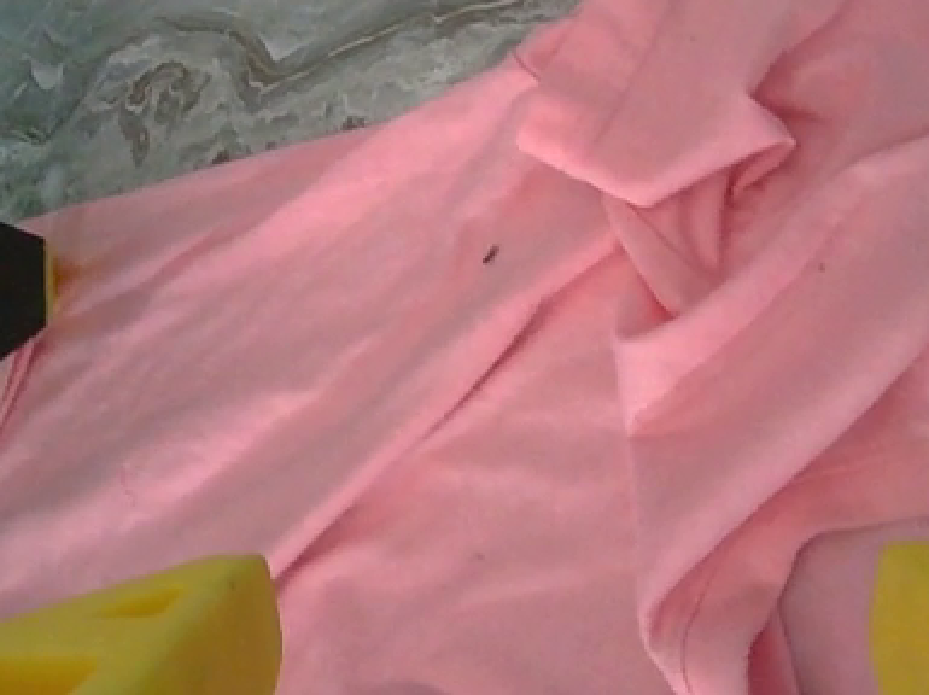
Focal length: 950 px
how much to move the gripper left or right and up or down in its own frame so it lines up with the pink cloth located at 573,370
0.2 cm right, 8.1 cm down
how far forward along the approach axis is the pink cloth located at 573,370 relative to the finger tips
About 16.3 cm
